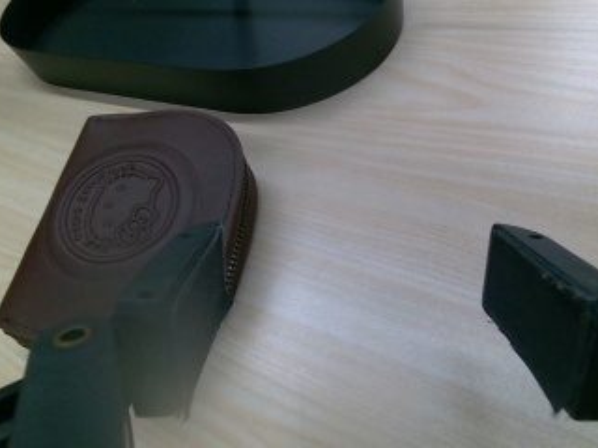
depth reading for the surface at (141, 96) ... 25.4 cm
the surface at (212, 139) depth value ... 17.3 cm
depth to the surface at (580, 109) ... 17.8 cm
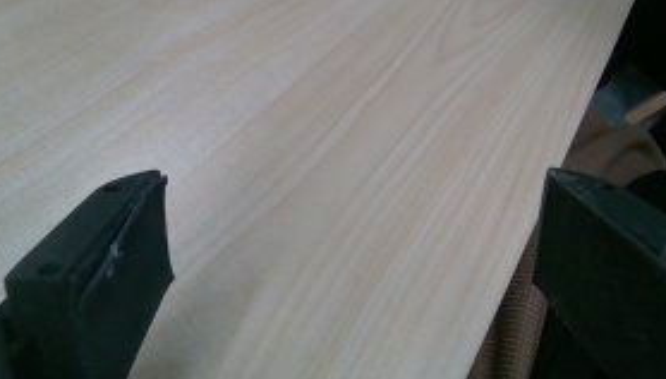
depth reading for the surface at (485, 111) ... 23.4 cm
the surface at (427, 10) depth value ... 25.3 cm
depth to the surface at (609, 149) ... 34.2 cm
